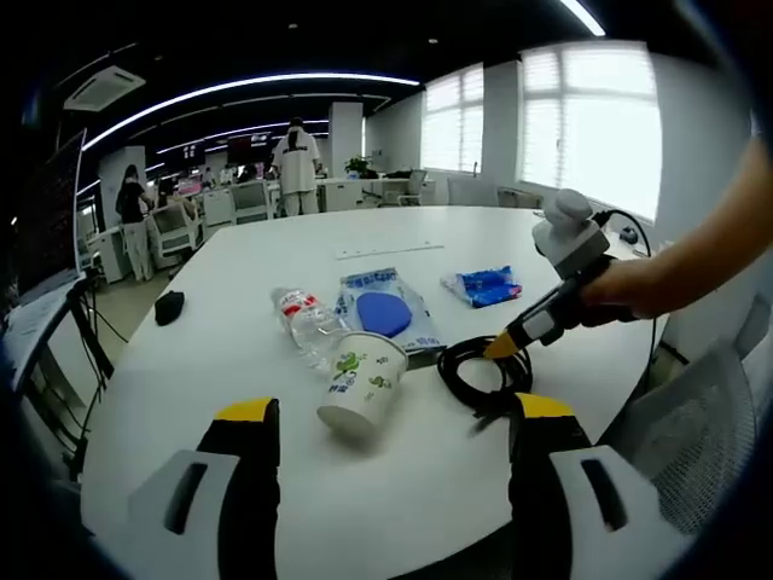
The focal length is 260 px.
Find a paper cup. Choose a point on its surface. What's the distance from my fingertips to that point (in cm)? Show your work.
Where the fingertips would meet: at (389, 385), depth ≈ 12.4 cm
Paper cup: at (358, 383), depth ≈ 19.2 cm
Forward = object depth - fingertip depth = 19.2 - 12.4 = 6.8 cm
Right of the fingertips ≈ -2.6 cm
Down from the fingertips ≈ 2.6 cm
Straight-line distance = √(forward² + right² + down²) = √(6.8² + (-2.6)² + 2.6²) = 7.7 cm
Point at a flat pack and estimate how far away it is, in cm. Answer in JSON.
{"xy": [387, 317], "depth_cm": 35.4}
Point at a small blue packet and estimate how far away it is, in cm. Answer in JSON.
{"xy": [487, 288], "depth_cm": 44.2}
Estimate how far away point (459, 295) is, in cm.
43.2
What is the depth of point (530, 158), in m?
2.422
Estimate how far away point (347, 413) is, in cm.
17.5
